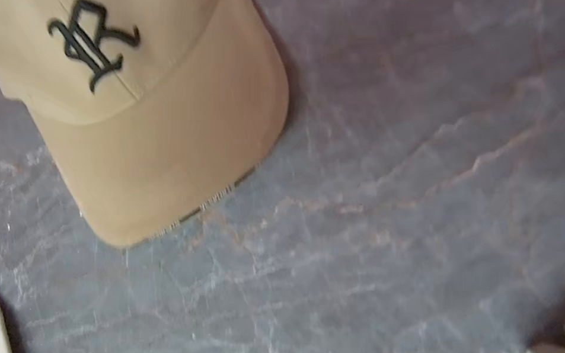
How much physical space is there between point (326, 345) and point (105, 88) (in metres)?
0.18

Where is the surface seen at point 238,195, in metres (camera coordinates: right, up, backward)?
(-0.029, -0.011, -0.247)

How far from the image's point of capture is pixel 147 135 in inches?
9.03

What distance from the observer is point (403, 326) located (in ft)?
0.73

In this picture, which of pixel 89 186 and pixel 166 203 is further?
pixel 89 186

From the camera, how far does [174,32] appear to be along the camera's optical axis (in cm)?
22.7

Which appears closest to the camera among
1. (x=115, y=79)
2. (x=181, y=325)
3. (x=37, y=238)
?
(x=115, y=79)

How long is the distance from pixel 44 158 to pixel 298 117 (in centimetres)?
19.1

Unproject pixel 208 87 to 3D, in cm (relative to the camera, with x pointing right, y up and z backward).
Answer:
(-4.5, 5.0, -23.3)

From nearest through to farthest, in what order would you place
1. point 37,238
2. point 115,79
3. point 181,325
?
point 115,79
point 181,325
point 37,238

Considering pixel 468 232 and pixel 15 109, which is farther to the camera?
pixel 15 109

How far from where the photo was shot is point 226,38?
0.24m

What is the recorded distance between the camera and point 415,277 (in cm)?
22.7

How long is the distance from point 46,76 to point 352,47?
7.25 inches

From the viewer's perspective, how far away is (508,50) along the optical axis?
0.24 meters

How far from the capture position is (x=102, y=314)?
24.9 centimetres

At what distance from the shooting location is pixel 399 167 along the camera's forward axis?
23.6 centimetres

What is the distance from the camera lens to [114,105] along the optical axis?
0.23 m

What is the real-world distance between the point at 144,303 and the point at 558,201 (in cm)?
22.7

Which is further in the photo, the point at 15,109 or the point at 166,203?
the point at 15,109

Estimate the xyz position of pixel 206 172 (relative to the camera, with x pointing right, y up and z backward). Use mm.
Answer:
(-44, 2, -220)

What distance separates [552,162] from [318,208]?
112 mm

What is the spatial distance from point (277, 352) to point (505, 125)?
16.4 centimetres
